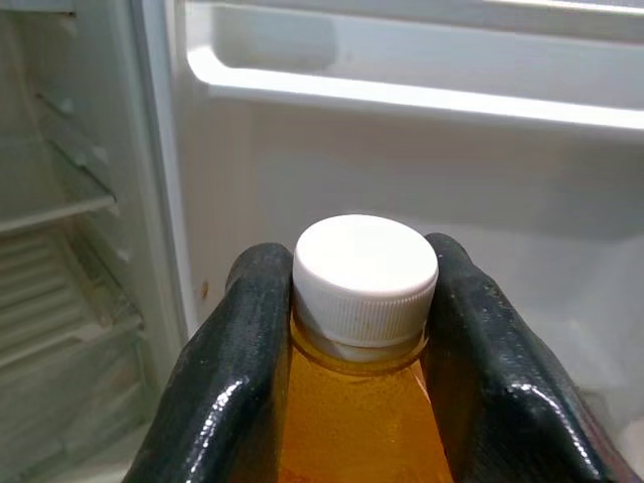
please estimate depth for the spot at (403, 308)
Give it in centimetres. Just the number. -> 7.1
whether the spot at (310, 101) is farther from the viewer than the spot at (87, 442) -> nope
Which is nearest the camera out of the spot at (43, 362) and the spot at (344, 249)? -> spot at (344, 249)
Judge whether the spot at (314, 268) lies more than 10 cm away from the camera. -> nope
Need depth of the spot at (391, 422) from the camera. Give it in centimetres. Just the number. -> 8.4
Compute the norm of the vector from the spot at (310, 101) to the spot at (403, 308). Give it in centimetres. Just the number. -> 16.2
